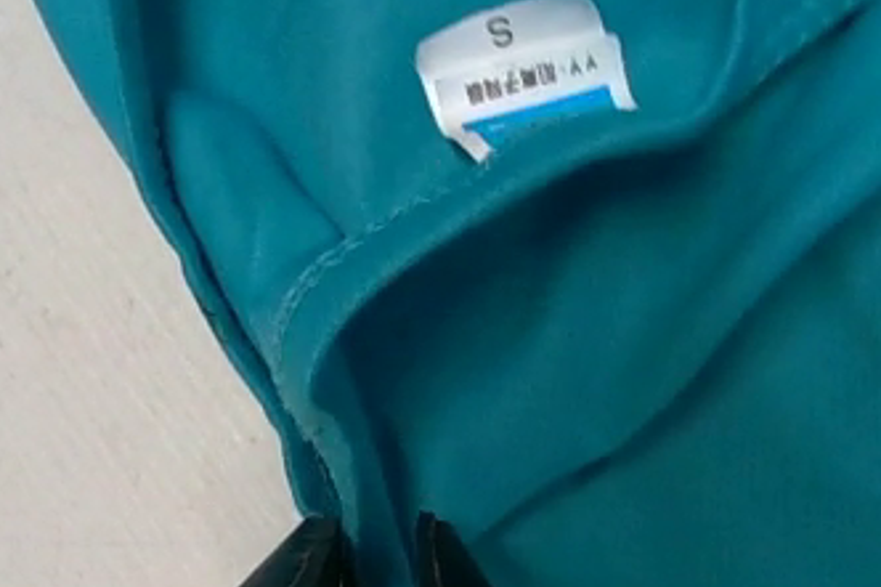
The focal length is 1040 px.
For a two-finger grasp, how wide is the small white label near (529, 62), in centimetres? About 2.9 cm, judging by the image.
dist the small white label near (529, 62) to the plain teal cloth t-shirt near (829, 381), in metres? About 0.065 m.
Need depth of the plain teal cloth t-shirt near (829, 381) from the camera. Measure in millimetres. 156 mm from the camera.
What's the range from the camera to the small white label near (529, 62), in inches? Roughly 5.9 in from the viewpoint.
